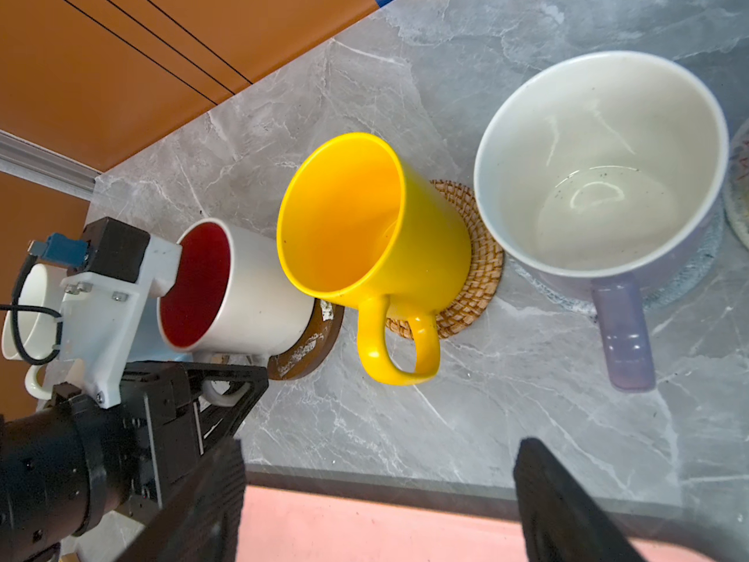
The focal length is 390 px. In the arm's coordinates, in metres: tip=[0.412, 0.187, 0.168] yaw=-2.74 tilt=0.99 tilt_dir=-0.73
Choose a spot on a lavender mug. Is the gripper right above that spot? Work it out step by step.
Lavender mug: at (601, 169)
Where the gripper would land: (534, 428)
Offset right in the image ≈ 0.058 m
Offset up in the image ≈ 0.127 m
Image right, in the arm's axes = (cos(yaw), sin(yaw)) = (cos(-2.74), sin(-2.74)) = (-0.920, -0.391)
Image up, in the arm's axes = (-sin(yaw), cos(yaw)) = (0.391, -0.920)
Move = offset right × image right + offset up × image up = 0.058 × (-0.920, -0.391) + 0.127 × (0.391, -0.920) = (-0.004, -0.140) m
Goal = tip + move = (0.412, 0.187) + (-0.004, -0.140) = (0.408, 0.047) m
Distance to move = √((-0.004)² + (-0.140)²) = 0.140 m
Lined up (within 0.02 m)? 0.140 ≥ 0.02, so no
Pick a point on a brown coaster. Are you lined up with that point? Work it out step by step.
Brown coaster: at (317, 337)
Where the gripper would land: (534, 428)
Offset right in the image ≈ -0.147 m
Offset up in the image ≈ 0.057 m
Image right, in the arm's axes = (cos(yaw), sin(yaw)) = (cos(-2.74), sin(-2.74)) = (-0.920, -0.391)
Image up, in the arm's axes = (-sin(yaw), cos(yaw)) = (0.391, -0.920)
Move = offset right × image right + offset up × image up = -0.147 × (-0.920, -0.391) + 0.057 × (0.391, -0.920) = (0.158, 0.005) m
Goal = tip + move = (0.412, 0.187) + (0.158, 0.005) = (0.570, 0.192) m
Distance to move = √(0.158² + 0.005²) = 0.158 m
Lined up (within 0.02 m)? 0.158 ≥ 0.02, so no
